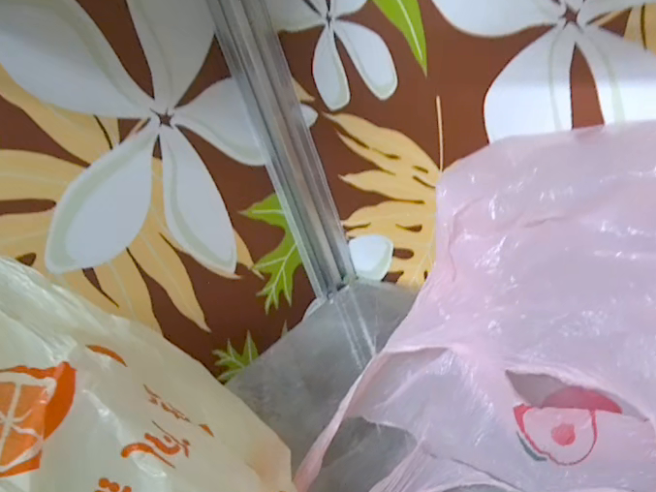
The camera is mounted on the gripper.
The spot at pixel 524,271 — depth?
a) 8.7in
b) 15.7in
b
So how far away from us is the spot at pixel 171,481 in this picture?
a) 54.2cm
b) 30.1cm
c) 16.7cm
b
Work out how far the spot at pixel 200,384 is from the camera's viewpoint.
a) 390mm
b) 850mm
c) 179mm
a
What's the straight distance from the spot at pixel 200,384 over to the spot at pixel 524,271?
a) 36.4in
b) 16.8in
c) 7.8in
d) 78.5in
c
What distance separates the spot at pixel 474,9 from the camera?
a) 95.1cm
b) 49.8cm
b
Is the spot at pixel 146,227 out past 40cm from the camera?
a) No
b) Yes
b
